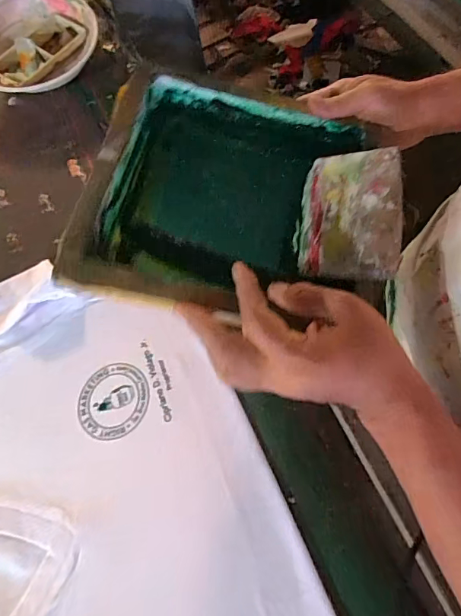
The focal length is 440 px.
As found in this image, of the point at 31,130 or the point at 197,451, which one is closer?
the point at 197,451

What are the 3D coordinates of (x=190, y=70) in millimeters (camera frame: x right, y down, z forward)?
(-88, -512, 867)

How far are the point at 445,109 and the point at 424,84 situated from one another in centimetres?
3.4

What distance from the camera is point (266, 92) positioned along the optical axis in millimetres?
1665

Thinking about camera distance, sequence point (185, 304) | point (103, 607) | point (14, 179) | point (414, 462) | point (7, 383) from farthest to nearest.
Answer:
point (14, 179)
point (7, 383)
point (103, 607)
point (185, 304)
point (414, 462)

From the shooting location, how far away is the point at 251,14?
66.44 inches

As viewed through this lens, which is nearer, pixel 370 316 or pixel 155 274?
pixel 370 316

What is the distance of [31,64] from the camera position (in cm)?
63.2

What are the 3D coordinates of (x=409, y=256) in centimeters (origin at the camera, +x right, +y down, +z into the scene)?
(19.0, -5.6, 44.6)

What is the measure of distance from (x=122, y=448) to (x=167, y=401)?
2.31 inches

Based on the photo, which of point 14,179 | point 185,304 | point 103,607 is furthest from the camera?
point 14,179

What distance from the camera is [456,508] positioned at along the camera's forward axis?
32.1 centimetres

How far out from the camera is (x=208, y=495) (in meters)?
0.497

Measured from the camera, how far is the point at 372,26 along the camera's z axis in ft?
5.046

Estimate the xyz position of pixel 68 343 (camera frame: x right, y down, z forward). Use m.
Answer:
(-0.177, 0.029, 0.546)

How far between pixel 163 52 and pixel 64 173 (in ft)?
1.267

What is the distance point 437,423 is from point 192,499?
264 millimetres

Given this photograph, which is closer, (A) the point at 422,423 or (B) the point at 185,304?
(A) the point at 422,423

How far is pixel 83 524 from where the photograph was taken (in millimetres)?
495

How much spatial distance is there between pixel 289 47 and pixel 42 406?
66.42 inches

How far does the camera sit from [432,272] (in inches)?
15.43

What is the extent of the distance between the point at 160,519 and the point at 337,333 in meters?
0.279

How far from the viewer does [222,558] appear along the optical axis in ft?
1.584
